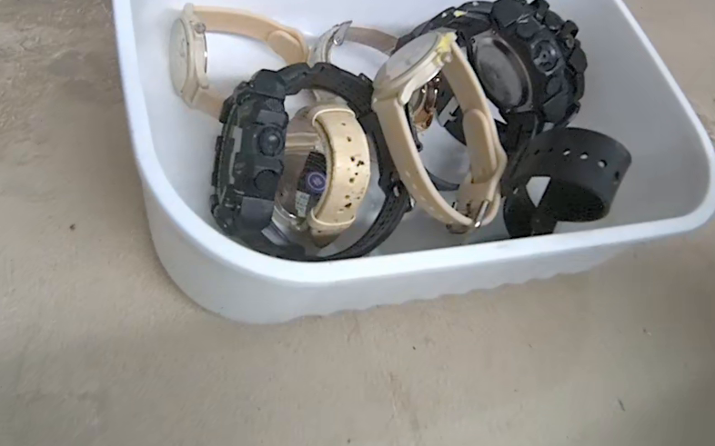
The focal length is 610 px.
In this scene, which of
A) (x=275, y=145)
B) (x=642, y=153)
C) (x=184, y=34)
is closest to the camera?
(x=275, y=145)

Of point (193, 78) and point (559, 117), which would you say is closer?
point (193, 78)

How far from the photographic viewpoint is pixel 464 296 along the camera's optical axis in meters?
0.263

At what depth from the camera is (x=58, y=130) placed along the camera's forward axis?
0.764 ft

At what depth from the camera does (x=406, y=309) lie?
9.82 inches

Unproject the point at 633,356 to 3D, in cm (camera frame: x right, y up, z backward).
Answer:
(12.2, -5.5, -28.0)

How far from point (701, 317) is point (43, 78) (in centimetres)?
31.8

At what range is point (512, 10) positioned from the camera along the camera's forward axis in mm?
262

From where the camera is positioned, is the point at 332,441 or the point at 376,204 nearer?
the point at 332,441

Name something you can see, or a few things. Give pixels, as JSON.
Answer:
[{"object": "storage box", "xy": [394, 282]}]

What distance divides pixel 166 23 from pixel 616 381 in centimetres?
23.9

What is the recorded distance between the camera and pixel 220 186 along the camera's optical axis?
219 mm

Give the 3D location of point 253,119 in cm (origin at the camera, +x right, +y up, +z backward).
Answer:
(-3.6, 3.4, -20.5)

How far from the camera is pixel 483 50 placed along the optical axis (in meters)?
0.262

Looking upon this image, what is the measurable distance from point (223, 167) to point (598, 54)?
0.200 meters

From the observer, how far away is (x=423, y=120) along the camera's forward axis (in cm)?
28.0

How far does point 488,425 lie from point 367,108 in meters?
0.122

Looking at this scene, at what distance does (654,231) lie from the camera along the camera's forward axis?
0.732 ft
